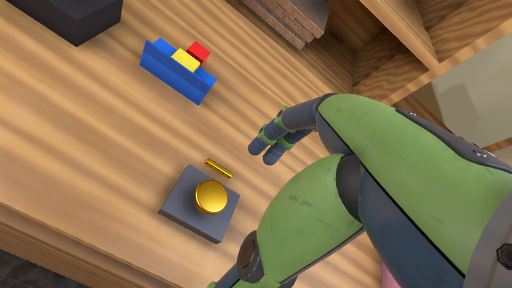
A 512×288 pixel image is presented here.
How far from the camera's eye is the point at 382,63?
996 millimetres

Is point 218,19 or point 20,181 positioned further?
point 218,19

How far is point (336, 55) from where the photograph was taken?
3.819 feet

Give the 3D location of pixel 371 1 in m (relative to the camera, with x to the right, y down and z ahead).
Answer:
(0.313, -0.386, 0.665)

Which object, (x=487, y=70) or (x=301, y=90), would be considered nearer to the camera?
(x=301, y=90)

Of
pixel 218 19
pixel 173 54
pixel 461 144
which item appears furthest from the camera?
pixel 218 19

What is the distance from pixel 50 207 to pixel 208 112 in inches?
12.19

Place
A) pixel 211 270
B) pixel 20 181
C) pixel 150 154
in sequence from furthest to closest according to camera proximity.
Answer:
1. pixel 150 154
2. pixel 211 270
3. pixel 20 181

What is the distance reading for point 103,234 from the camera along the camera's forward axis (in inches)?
13.28

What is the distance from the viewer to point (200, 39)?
2.067 feet

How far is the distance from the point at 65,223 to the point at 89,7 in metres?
0.35

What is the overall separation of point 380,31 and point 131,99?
1234 mm

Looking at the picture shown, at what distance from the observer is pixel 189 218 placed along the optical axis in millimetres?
385

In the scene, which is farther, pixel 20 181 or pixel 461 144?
pixel 20 181

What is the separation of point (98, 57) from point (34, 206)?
10.97 inches

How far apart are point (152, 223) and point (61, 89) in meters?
0.26

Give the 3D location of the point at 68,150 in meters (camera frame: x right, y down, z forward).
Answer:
(-0.275, 0.010, 0.361)

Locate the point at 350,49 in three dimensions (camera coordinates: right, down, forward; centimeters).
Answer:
(50.1, -50.1, 130.1)

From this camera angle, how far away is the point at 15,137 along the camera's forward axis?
334 millimetres

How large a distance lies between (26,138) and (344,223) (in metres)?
0.44

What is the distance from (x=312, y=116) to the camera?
0.445 feet

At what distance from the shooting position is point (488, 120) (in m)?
1.02

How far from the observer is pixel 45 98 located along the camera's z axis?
376mm
